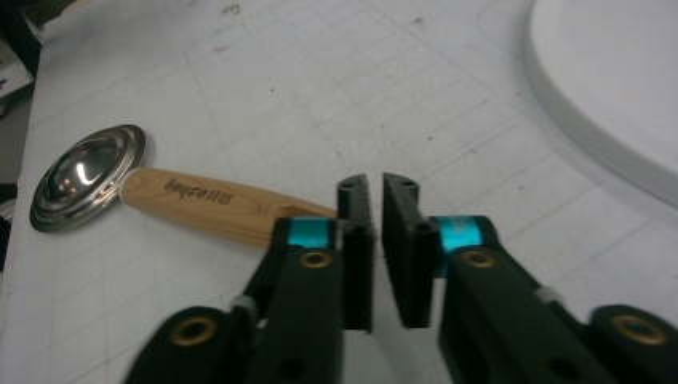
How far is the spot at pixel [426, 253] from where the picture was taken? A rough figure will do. Looks like 3in.
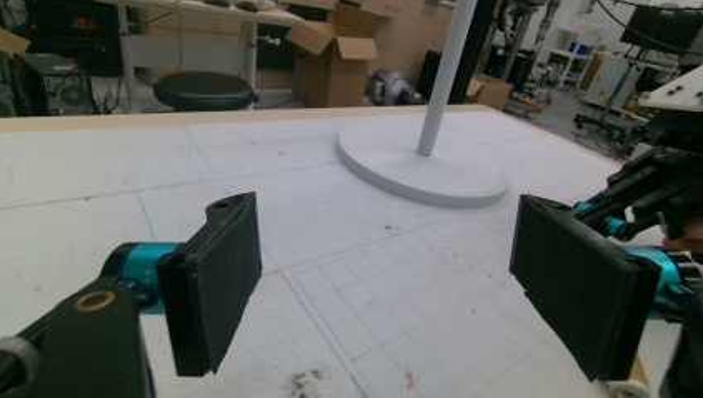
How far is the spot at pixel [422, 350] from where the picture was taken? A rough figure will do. Looks like 8in.
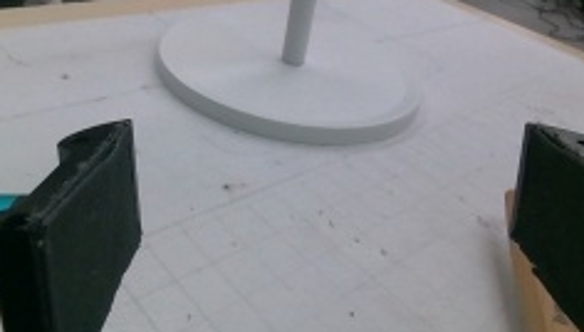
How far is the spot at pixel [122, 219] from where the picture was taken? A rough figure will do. Looks like 4in.
